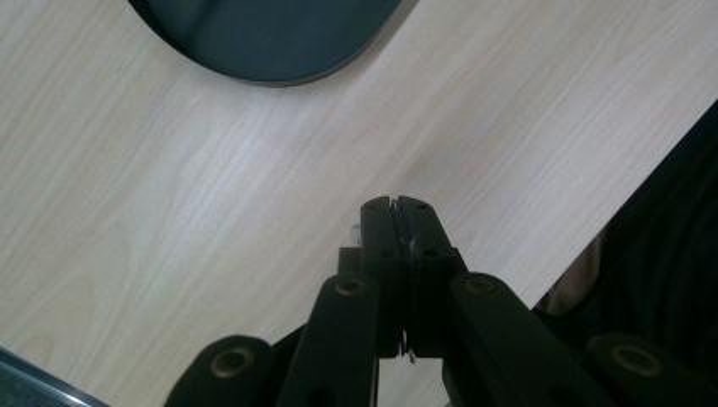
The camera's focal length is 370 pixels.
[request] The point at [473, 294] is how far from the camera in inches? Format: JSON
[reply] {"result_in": 2.8}
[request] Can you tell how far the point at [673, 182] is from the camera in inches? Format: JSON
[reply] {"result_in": 11.2}
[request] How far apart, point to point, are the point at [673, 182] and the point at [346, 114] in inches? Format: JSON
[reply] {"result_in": 10.3}
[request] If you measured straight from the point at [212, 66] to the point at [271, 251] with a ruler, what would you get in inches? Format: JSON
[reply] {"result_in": 4.6}
